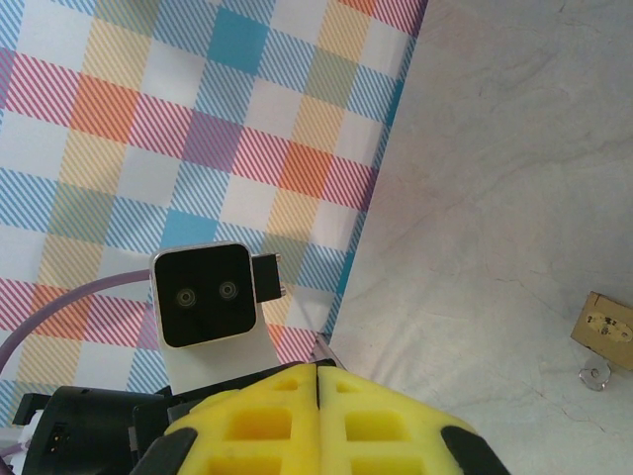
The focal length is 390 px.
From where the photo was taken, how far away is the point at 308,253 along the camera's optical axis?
75.8 cm

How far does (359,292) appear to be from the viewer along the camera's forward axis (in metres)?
0.668

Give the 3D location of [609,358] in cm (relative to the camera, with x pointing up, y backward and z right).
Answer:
(-8.3, -26.5, 20.5)

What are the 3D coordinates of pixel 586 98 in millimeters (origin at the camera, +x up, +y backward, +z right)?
(126, -346, 247)

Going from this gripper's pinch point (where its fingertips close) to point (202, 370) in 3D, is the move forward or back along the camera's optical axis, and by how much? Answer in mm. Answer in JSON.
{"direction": "forward", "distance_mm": 80}

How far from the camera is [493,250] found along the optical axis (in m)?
0.408

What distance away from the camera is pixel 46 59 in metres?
0.589

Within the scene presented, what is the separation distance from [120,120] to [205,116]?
136mm

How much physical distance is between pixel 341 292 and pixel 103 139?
1.675 ft

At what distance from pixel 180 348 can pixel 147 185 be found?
551 mm

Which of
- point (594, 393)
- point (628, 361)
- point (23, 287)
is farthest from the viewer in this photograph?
point (23, 287)

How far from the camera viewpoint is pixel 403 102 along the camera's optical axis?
0.679 m

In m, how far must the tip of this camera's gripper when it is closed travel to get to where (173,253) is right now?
0.097

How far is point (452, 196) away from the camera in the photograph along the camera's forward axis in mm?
493

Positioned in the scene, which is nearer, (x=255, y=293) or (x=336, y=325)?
(x=255, y=293)

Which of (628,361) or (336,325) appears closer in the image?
(628,361)

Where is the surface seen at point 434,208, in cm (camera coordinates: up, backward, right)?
(4.1, -52.2, 16.5)

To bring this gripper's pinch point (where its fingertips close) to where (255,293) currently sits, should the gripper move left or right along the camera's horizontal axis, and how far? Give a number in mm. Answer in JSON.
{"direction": "left", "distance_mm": 28}

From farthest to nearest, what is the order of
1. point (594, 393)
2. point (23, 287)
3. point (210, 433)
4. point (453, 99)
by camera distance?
1. point (23, 287)
2. point (453, 99)
3. point (594, 393)
4. point (210, 433)

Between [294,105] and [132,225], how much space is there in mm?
354

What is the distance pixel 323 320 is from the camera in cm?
79.4

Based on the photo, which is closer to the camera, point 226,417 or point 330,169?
point 226,417

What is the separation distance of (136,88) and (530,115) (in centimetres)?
57.3

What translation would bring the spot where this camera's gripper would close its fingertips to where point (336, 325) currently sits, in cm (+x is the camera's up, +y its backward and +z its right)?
(-12.5, -63.0, 4.5)

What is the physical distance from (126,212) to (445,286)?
1.708ft

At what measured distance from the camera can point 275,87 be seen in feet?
2.263

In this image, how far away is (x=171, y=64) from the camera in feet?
2.091
